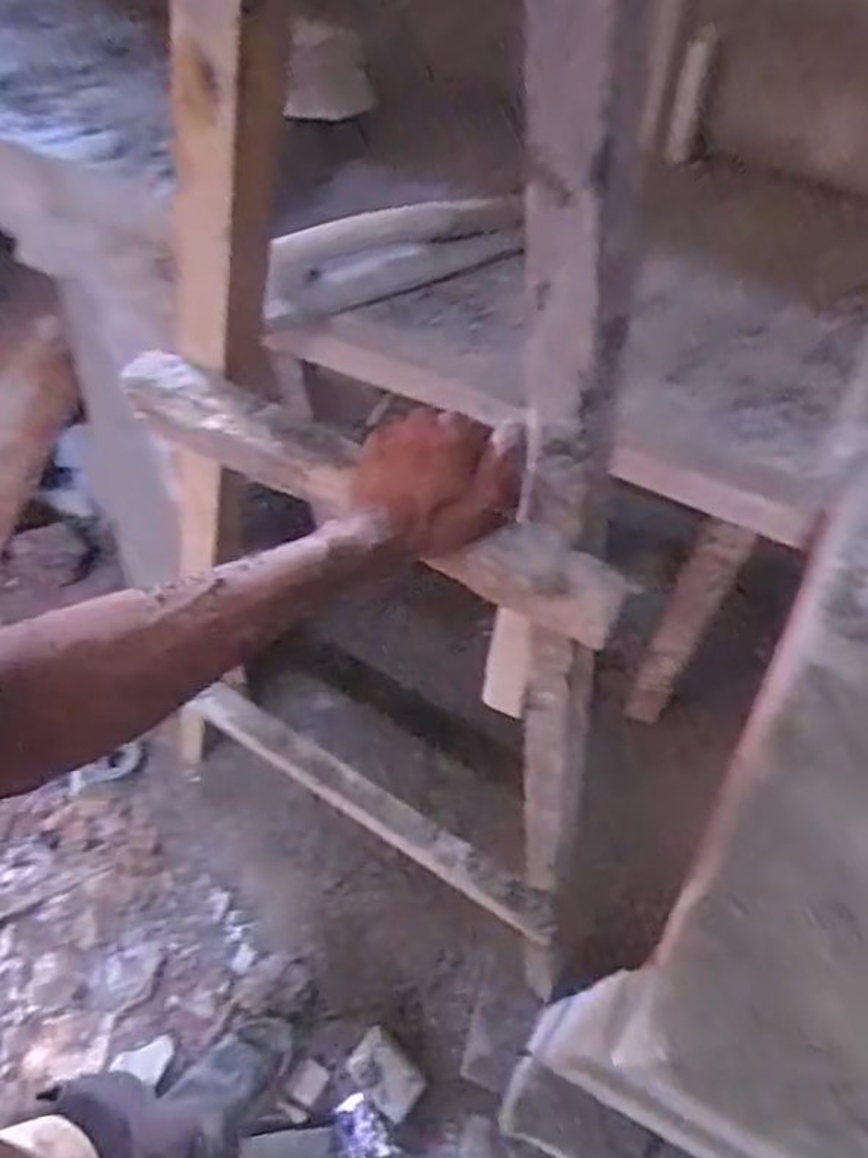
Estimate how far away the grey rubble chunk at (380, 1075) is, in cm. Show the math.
Edges: (356, 1046), (414, 1107)
Actual span ≈ 13.9 cm
Span in pixels = √((414 − 356)² + (1107 − 1046)²) = 84 px
Focal length ≈ 820 px
Distance from the camera = focal length × actual span / span in pixels = 820 × 13.9 / 84 = 135.7 cm
